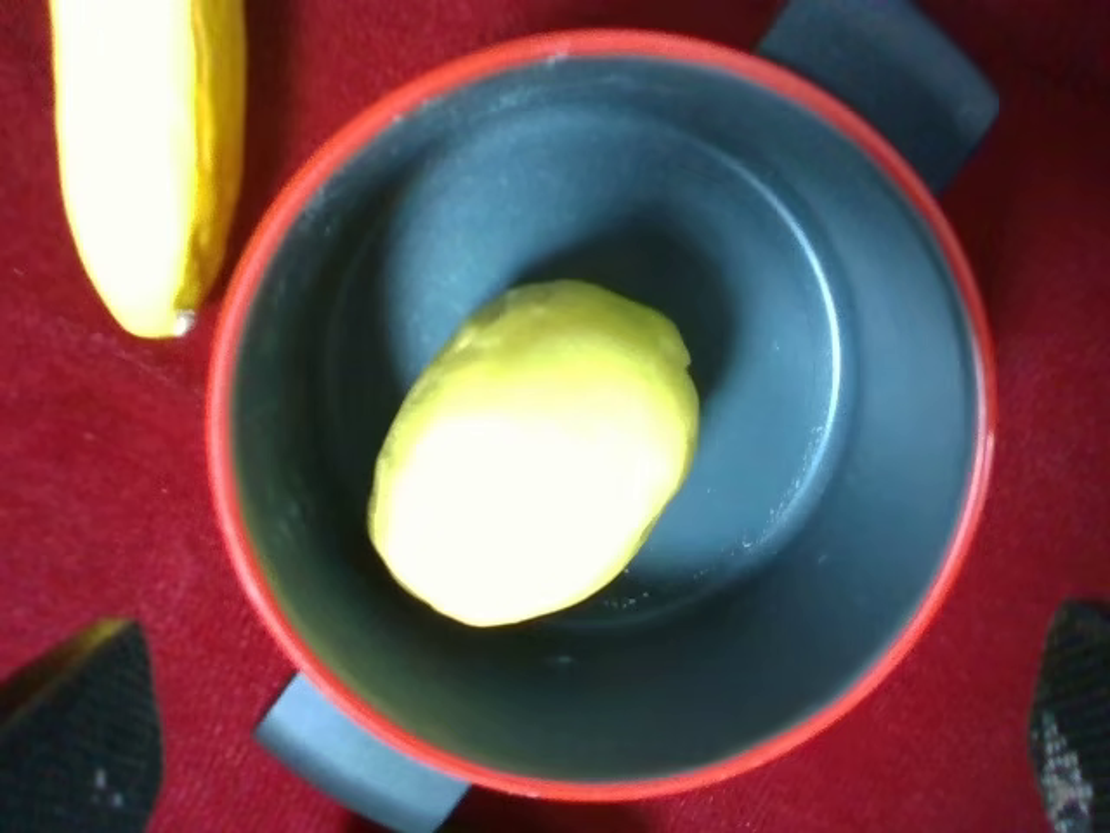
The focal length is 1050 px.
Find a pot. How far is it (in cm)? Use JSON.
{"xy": [902, 521], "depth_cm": 22.6}
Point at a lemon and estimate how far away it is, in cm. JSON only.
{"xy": [535, 452], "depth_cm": 20.6}
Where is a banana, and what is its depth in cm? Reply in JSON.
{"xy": [148, 157], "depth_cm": 23.5}
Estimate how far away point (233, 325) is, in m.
0.199
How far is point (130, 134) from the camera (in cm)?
23.4
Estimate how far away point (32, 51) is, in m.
0.261
